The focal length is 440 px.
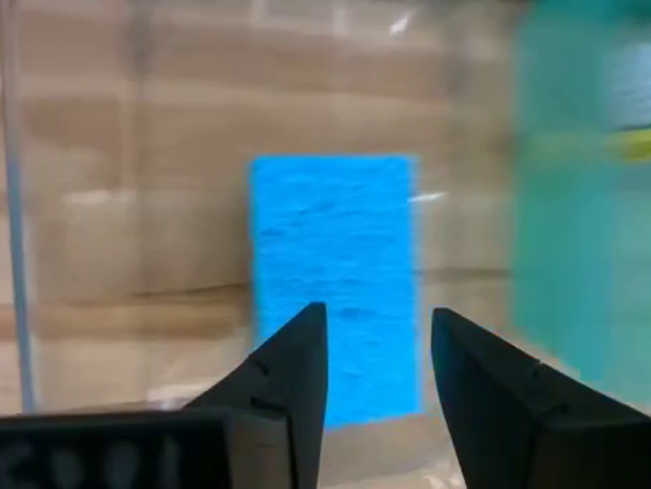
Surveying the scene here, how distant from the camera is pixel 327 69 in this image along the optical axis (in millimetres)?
208

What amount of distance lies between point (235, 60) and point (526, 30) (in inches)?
6.02

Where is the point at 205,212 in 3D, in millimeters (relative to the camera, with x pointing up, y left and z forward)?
(14, 53, 197)

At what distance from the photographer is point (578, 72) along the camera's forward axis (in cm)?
23.4

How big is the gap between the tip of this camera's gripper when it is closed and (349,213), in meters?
0.05

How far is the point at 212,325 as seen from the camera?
19.9 centimetres

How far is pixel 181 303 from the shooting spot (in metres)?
0.20

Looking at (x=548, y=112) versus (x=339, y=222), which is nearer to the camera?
(x=339, y=222)

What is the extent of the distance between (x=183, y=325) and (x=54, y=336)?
51 millimetres

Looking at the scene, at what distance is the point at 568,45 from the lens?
231 mm

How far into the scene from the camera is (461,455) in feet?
0.28

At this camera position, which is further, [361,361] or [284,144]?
[284,144]

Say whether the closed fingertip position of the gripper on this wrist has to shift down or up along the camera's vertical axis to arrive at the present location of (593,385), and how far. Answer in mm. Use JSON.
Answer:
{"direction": "down", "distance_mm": 63}

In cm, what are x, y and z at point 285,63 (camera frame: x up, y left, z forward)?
(8.3, 1.8, 20.3)

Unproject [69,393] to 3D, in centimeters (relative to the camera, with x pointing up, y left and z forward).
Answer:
(-6.2, 10.7, 18.7)

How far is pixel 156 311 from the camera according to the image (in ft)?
0.64

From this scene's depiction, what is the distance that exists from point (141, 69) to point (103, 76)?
0.050 ft

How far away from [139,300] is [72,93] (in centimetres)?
9.0

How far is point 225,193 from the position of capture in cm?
19.9

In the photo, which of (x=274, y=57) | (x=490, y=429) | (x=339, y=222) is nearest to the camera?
(x=490, y=429)

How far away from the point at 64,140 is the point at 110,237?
0.04 meters

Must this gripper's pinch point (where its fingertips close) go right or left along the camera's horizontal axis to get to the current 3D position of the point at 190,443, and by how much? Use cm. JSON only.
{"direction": "left", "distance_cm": 2.6}

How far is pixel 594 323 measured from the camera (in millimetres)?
249

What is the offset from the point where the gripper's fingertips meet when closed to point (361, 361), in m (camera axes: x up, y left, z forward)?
(-0.020, 0.003, 0.039)

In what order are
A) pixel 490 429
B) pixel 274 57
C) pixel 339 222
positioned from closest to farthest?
1. pixel 490 429
2. pixel 339 222
3. pixel 274 57

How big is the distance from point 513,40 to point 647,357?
0.21m

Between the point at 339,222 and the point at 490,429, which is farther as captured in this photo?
the point at 339,222
